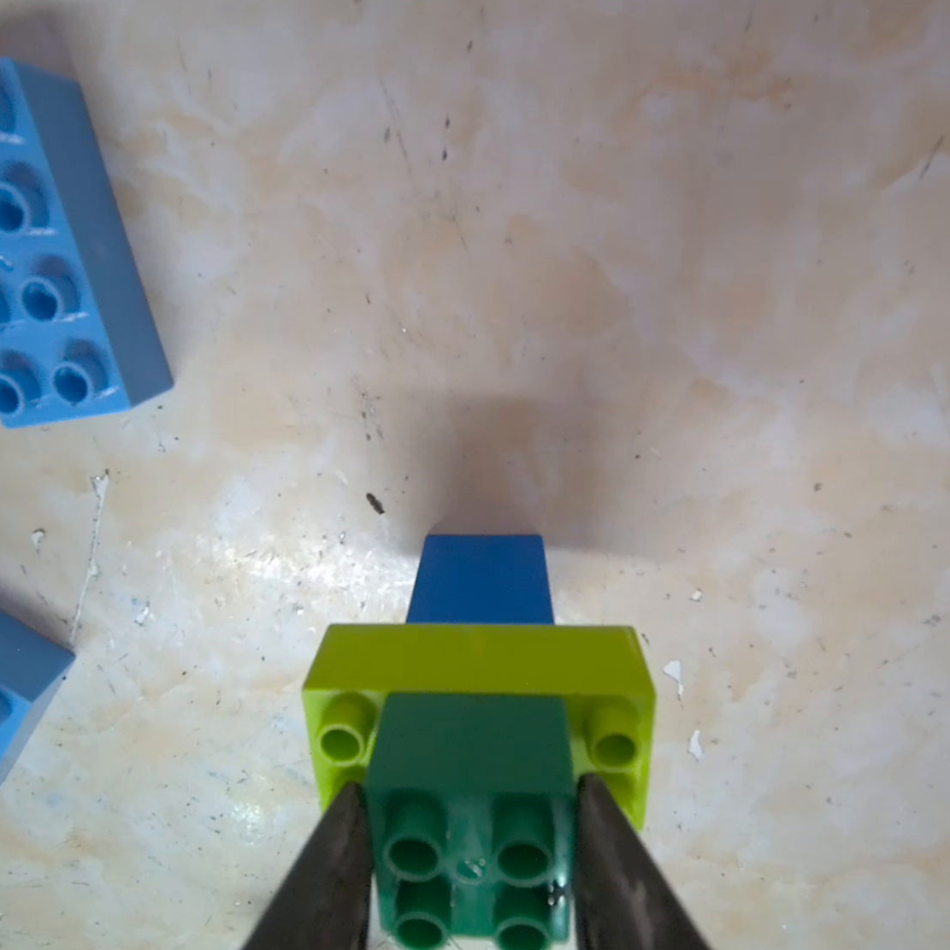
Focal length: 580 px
Q: Would you mind estimating how wide the dark green square brick seen at column 473, row 781 is?
A: Around 0.03 m.
Q: distance camera the dark green square brick seen at column 473, row 781
A: Around 0.08 m.
Q: Depth of the blue brick seen at column 481, row 580 from the viewer?
A: Around 0.14 m.
